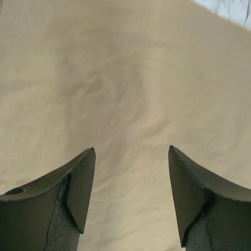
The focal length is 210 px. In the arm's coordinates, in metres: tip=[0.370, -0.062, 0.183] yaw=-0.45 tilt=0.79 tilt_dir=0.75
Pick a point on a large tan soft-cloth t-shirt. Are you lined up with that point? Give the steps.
Large tan soft-cloth t-shirt: pixel (130, 89)
Spot straight below the gripper: (93, 122)
Gap right in the image ~ 0.059 m
Gap up in the image ~ 0.048 m
Image right, in the arm's axes = (cos(yaw), sin(yaw)) = (cos(-0.45), sin(-0.45)) = (0.900, -0.435)
Image up, in the arm's axes = (-sin(yaw), cos(yaw)) = (0.435, 0.900)
Move = gap right * image right + gap up * image up = 0.059 * (0.900, -0.435) + 0.048 * (0.435, 0.900) = (0.074, 0.018) m
Target = tip + move = (0.370, -0.062) + (0.074, 0.018) = (0.444, -0.044) m
Length of the move = sqrt(0.074**2 + 0.018**2) = 0.076 m
Lined up (within 0.02 m)? 0.076 >= 0.02, so no
